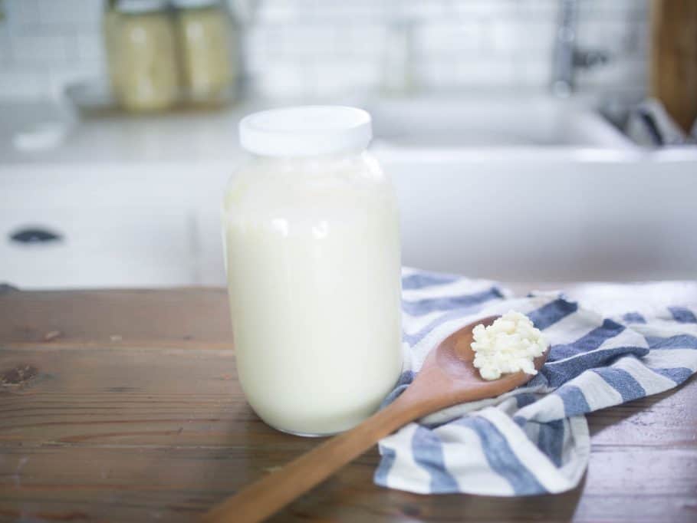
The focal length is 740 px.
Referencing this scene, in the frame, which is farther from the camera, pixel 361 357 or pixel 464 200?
pixel 464 200

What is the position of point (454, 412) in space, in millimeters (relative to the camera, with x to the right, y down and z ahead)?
(94, 134, 657)

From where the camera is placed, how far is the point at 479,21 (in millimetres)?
2059

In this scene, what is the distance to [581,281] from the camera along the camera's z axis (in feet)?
5.25

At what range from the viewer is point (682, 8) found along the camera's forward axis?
1.81 m

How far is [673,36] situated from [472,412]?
5.09ft

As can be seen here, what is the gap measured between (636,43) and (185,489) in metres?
1.89

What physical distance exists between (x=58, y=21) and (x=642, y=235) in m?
1.69

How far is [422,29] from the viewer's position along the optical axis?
2.08 meters

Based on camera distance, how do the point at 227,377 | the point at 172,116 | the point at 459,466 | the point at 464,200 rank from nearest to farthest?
the point at 459,466 → the point at 227,377 → the point at 464,200 → the point at 172,116

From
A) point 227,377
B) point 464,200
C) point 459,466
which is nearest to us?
point 459,466

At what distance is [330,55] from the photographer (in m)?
2.13

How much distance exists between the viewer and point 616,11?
6.60ft

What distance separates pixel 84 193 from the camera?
160 cm

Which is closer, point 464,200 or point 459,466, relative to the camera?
point 459,466

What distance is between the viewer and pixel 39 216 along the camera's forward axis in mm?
1627

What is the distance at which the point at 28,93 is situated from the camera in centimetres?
221

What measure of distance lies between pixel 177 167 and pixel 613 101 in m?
1.18

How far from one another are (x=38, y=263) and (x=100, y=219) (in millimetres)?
185

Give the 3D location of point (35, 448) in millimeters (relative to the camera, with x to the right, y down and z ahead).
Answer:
(-277, 165, 656)

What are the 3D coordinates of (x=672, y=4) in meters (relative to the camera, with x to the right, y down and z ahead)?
(0.80, -0.63, 1.81)

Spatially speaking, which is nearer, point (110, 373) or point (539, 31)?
point (110, 373)

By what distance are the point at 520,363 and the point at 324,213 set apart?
24 cm
